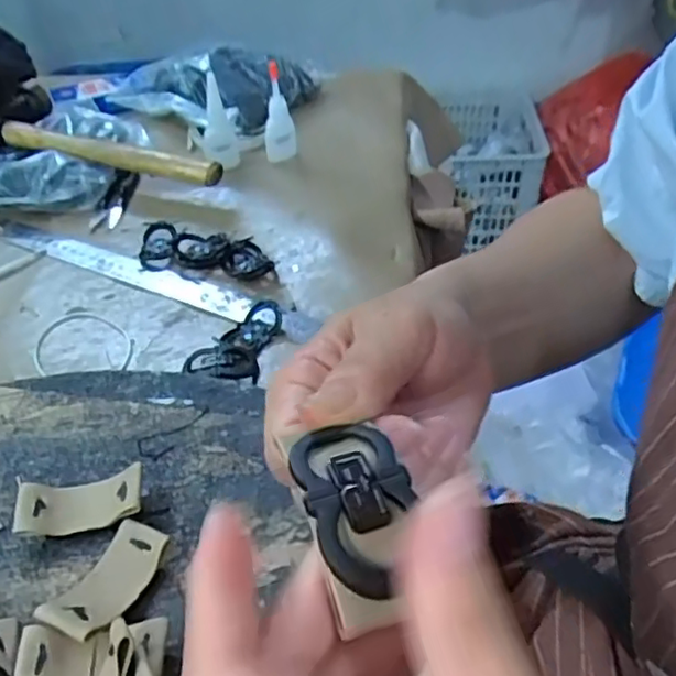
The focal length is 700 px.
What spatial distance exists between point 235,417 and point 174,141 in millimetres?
359

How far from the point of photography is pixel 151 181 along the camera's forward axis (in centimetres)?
58.5

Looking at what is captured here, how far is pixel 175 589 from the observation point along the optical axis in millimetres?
318

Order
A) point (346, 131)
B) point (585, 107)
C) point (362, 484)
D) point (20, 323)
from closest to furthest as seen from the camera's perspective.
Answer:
point (362, 484) → point (20, 323) → point (346, 131) → point (585, 107)

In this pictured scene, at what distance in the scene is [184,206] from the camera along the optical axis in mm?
573

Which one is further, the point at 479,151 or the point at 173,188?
the point at 479,151

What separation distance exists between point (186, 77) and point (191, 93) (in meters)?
0.014

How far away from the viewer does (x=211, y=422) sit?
391 millimetres

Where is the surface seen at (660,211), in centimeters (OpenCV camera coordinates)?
(15.9, -6.2, 34.6)

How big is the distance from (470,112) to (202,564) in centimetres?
151.0

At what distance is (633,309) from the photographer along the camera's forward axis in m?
0.381

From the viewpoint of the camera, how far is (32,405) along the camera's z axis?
0.401 metres

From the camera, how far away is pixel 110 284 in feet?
1.654

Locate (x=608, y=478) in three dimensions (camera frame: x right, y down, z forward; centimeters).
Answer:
(41.4, 21.5, 107.5)

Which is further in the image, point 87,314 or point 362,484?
point 87,314

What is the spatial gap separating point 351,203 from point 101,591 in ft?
1.244

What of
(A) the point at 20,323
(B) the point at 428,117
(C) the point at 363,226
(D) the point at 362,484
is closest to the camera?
(D) the point at 362,484

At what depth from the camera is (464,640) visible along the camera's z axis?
12.9 cm

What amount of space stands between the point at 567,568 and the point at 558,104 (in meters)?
1.278

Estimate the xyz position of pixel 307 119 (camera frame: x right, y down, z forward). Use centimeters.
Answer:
(-2.9, -21.2, 68.1)

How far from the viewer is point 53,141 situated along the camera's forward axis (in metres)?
0.578

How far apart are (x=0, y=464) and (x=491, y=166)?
123.9cm

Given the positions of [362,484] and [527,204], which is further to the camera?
[527,204]
